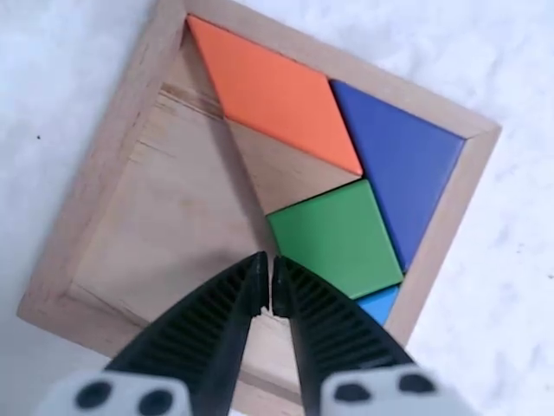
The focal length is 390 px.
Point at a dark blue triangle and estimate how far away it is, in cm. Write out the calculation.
Position in the image: (403, 165)
Edge pixels: (367, 176), (464, 139)
Apparent size = sqrt((464 - 367)^2 + (176 - 139)^2) = 104 px
Physical size: about 3.4 cm
Depth = focal length * physical size / apparent size = 390 * 3.4 / 104 = 12.8 cm
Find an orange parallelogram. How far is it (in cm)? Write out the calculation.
Position in the image: (272, 95)
Edge pixels: (260, 132), (292, 60)
Apparent size = sqrt((292 - 260)^2 + (132 - 60)^2) = 79 px
Physical size: about 2.5 cm
Depth = focal length * physical size / apparent size = 390 * 2.5 / 79 = 12.3 cm
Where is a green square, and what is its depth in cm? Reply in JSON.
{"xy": [338, 237], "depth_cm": 12.8}
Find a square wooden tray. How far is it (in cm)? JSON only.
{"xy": [105, 174], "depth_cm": 13.0}
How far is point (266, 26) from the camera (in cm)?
12.7
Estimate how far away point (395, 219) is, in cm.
12.8
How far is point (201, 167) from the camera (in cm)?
13.3
